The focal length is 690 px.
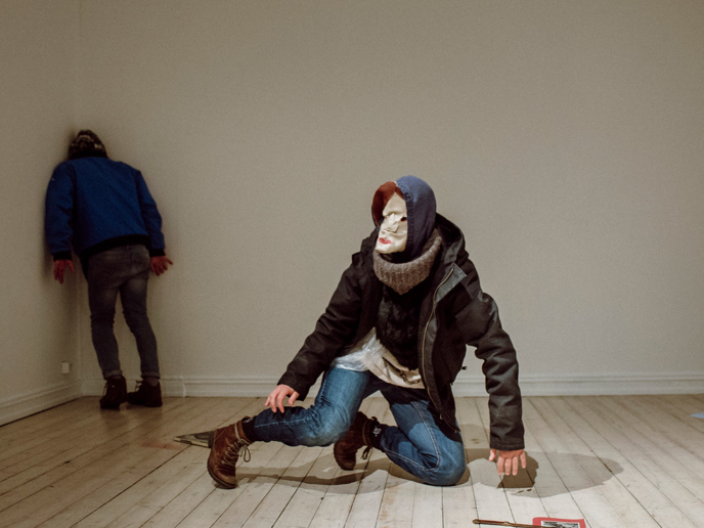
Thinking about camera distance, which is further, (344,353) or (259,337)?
(259,337)

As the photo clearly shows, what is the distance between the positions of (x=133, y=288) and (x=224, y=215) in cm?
64

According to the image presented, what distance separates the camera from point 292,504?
210 centimetres

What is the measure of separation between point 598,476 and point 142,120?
9.99ft

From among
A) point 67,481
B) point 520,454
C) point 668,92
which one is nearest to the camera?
point 520,454

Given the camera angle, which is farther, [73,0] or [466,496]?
[73,0]

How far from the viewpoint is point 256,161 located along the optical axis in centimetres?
391

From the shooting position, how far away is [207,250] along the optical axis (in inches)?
155

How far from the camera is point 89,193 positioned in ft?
12.0

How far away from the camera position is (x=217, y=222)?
12.9 ft

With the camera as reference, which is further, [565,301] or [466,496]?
[565,301]

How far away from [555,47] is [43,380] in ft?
10.8

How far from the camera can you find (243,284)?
12.8 feet

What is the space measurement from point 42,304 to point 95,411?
64 cm

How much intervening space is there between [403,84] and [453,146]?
449 mm

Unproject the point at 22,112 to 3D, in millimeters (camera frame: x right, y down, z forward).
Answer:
(-1691, -779, 3484)

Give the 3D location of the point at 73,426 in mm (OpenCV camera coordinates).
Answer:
(-1298, 754, 3214)

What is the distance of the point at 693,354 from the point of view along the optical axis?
3.73 meters

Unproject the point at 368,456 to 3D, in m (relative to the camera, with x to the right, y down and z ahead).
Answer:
(0.06, 0.69, 2.49)

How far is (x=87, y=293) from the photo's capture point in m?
3.99

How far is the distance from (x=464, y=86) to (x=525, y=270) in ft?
3.48

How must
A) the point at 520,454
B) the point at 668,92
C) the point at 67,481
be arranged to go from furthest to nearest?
the point at 668,92
the point at 67,481
the point at 520,454

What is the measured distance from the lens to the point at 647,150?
12.2ft
